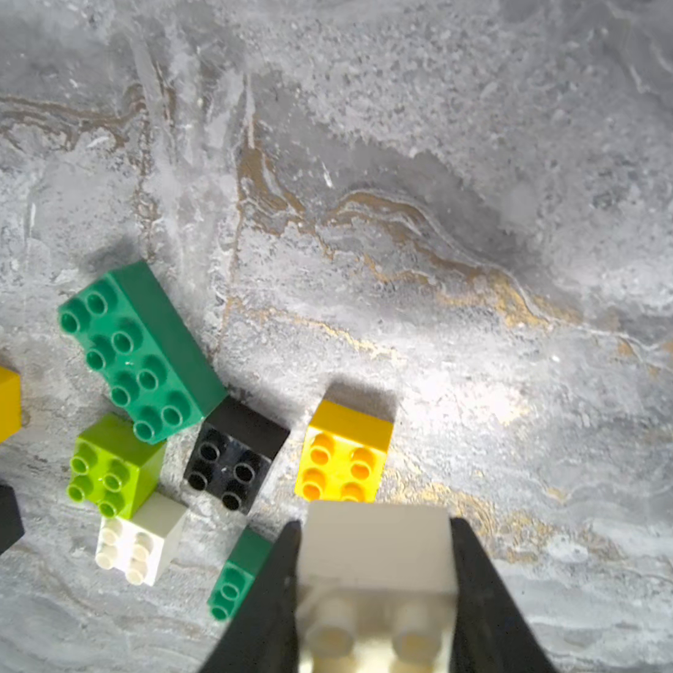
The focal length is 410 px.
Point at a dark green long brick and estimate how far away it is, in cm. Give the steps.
Position in the image: (122, 319)
Edges: (105, 378), (185, 326)
Size in the image = sqrt((185 - 105)**2 + (378 - 326)**2) = 95 px
Physical size ~ 3.7 cm
Depth = focal length * physical size / size in the image = 410 * 3.7 / 95 = 16.0 cm
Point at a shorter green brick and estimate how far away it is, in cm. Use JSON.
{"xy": [252, 549], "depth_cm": 19.8}
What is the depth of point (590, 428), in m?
0.16
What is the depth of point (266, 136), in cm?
14.7
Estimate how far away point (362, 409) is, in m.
0.17
